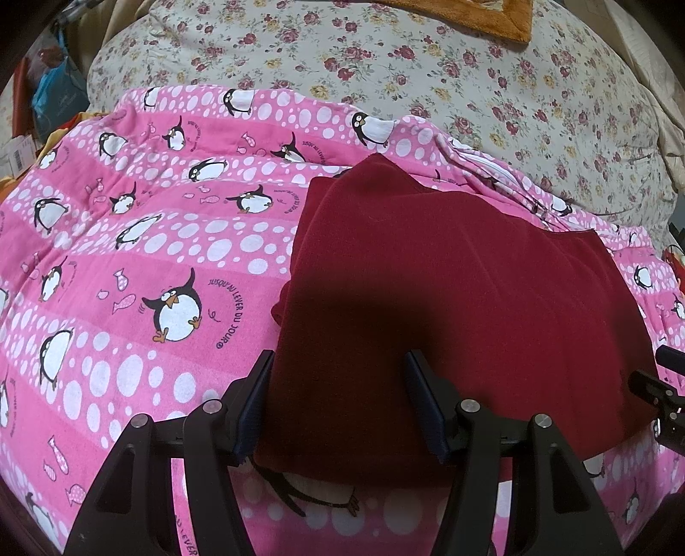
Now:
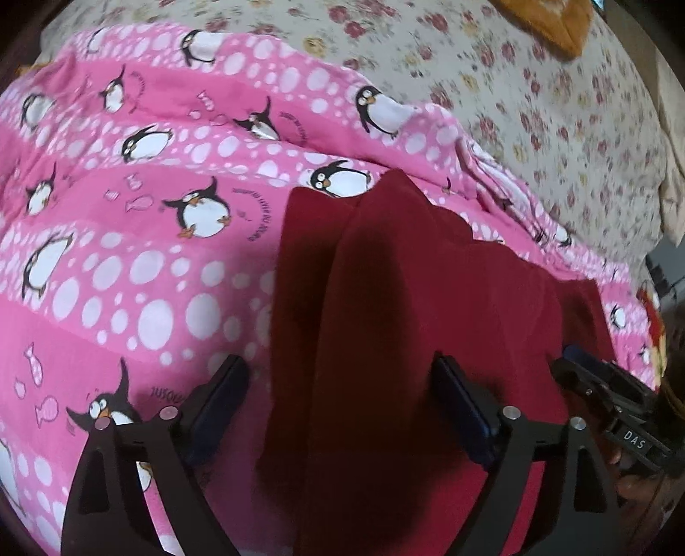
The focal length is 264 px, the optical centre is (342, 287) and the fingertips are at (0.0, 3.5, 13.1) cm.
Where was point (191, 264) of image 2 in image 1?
[247, 223]
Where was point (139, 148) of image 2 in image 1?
[203, 173]
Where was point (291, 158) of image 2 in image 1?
[313, 171]
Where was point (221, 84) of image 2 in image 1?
[258, 127]
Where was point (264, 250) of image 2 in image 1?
[294, 217]
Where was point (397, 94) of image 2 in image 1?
[385, 115]
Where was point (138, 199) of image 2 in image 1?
[208, 197]
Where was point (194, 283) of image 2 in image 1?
[248, 230]
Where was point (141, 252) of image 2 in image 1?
[213, 221]
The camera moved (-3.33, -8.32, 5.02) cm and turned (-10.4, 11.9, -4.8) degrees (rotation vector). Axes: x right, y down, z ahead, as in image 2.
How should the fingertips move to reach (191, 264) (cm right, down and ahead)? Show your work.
In image 1: (247, 223)
Lens distortion: noticeable, but triangulation still works here
Corrected for the turn = (247, 223) rotated by (10.4, -11.9, 4.8) degrees = (178, 147)
Parallax in y = 147 − 264 = -117 px
Pixels from centre = 147 − 287 = -140 px
Depth = (focal length × move down − pixels from centre × move ahead) ÷ parallax = (264 × (-8.32) − (-140) × 5.02) ÷ (-117) = (-2196.48 − (-702.8)) ÷ (-117) = -1493.68 ÷ (-117) = 12.8 cm
Right of the camera ≈ -8.3 cm
Down from the camera ≈ -1.2 cm
Offset = (right, down, depth) − fingertips = (-8.3, -1.2, 12.8) − (0.0, 3.5, 13.1) = (-8.3, -4.7, -0.3) cm
Would the fingertips close on that exact spot? no
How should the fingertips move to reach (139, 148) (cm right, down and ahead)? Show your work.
In image 1: (203, 173)
Lens distortion: too large to triangulate
Depth by eye ≈ 16.0 cm
Right of the camera ≈ -18.3 cm
Down from the camera ≈ -12.6 cm
Offset = (right, down, depth) − fingertips = (-18.3, -12.6, 16.0) − (0.0, 3.5, 13.1) = (-18.3, -16.1, 2.9) cm
Would the fingertips close on that exact spot? no
